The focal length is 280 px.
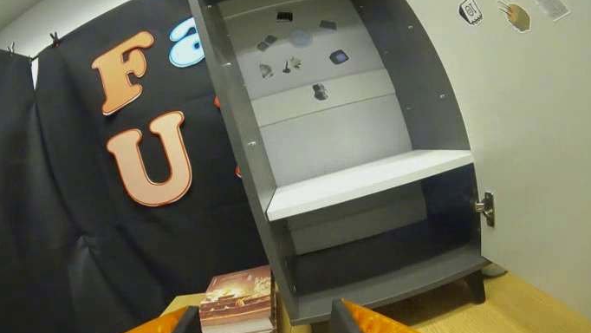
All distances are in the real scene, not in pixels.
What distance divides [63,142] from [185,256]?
68.9 cm

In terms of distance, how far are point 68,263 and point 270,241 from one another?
848mm

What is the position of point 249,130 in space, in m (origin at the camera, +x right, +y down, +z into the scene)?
(-0.078, -0.071, 0.466)

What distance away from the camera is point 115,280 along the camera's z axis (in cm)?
80.1

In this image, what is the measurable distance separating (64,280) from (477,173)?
117.0cm

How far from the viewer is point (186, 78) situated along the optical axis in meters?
0.819

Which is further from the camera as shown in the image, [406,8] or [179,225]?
[179,225]

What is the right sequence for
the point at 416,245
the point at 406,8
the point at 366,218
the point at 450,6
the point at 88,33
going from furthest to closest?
the point at 88,33 → the point at 366,218 → the point at 416,245 → the point at 406,8 → the point at 450,6

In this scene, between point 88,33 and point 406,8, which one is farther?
point 88,33

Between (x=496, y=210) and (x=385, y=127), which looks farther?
(x=385, y=127)

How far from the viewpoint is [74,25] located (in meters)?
0.824

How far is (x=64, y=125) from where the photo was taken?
78.3 centimetres

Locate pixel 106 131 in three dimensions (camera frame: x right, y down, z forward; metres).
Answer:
(-0.668, -0.154, 0.814)

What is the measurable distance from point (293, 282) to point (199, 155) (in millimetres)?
546

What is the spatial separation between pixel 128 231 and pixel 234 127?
768 millimetres

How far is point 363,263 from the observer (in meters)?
0.515

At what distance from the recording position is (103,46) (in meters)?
0.808

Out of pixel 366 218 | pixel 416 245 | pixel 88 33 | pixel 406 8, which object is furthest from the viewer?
pixel 88 33

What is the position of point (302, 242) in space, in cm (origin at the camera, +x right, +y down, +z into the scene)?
(2.1, 20.5, 63.8)

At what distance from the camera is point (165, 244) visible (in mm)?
849

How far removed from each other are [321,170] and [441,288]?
43.6 cm

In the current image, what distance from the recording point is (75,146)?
0.801 m

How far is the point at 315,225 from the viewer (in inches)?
25.08
